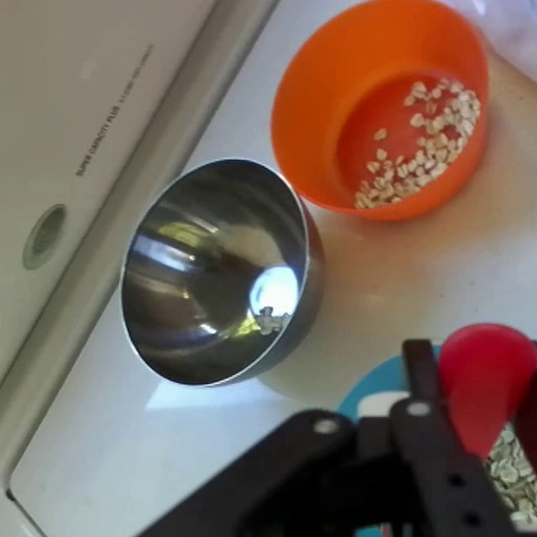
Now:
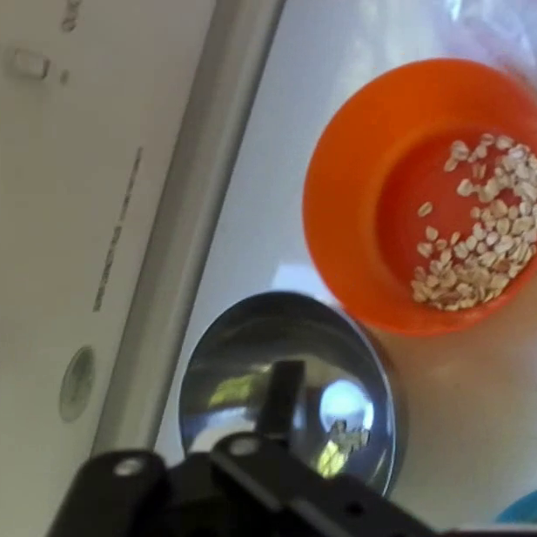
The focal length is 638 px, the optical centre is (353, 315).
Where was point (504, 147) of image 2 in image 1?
[455, 91]
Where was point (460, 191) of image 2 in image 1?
[413, 122]
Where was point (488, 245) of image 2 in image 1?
[426, 169]
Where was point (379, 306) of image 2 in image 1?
[319, 196]
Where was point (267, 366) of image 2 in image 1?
[213, 233]
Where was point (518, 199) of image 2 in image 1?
[458, 135]
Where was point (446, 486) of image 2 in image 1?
[343, 373]
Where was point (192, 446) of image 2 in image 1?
[129, 285]
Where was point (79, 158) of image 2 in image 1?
[99, 34]
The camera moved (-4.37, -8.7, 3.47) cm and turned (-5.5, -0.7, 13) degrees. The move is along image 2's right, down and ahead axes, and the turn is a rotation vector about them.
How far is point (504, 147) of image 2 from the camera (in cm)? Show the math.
Same point in image 1: (455, 91)
Lens distortion: small
Corrected for the turn = (455, 91) rotated by (5.5, 0.7, -13) degrees = (405, 0)
Disparity in y = 0 − 147 = -147 px
Pixels from centre = 0 − 315 = -315 px
Depth = (focal length × move down − pixels from centre × move ahead) ÷ disparity = (638 × (-8.7) − (-315) × 3.47) ÷ (-147) = (-5550.6 − (-1093.05)) ÷ (-147) = -4457.55 ÷ (-147) = 30.3 cm
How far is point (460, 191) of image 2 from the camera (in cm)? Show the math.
Same point in image 1: (413, 122)
Lens distortion: small
Corrected for the turn = (413, 122) rotated by (5.5, 0.7, -13) degrees = (369, 43)
Disparity in y = 43 − 191 = -148 px
Pixels from centre = 43 − 315 = -272 px
Depth = (focal length × move down − pixels from centre × move ahead) ÷ disparity = (638 × (-8.7) − (-272) × 3.47) ÷ (-148) = (-5550.6 − (-943.84)) ÷ (-148) = -4606.76 ÷ (-148) = 31.1 cm
